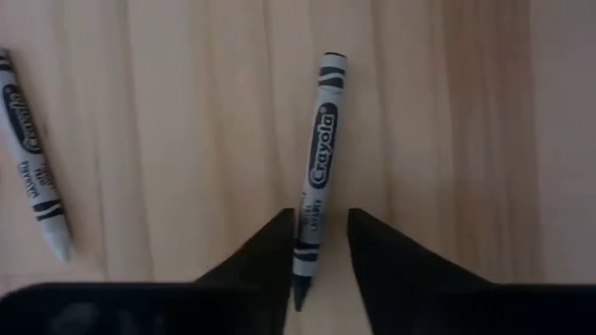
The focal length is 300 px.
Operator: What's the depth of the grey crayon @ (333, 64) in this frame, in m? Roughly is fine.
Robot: That's 0.10 m.
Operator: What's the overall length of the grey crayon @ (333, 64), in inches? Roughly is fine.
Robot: Estimated 4 in.
